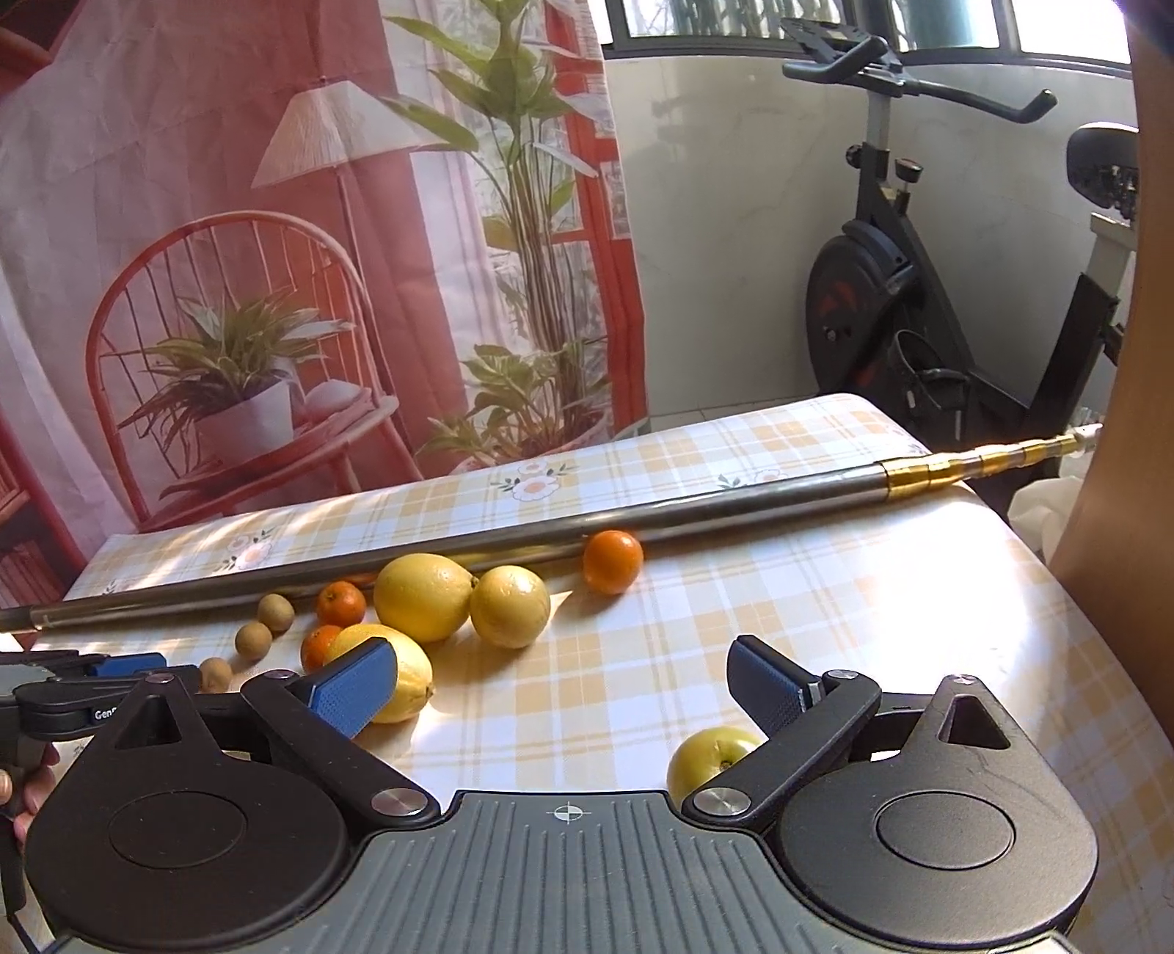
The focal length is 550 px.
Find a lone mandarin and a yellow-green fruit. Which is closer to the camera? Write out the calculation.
Lone mandarin: pixel (613, 562), depth ≈ 32.0 cm
Yellow-green fruit: pixel (709, 756), depth ≈ 19.2 cm
Comparison: 19.2 < 32.0
Closer to the camera: yellow-green fruit
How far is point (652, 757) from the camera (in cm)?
24.1
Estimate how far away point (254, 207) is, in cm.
52.1
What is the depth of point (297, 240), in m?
0.58
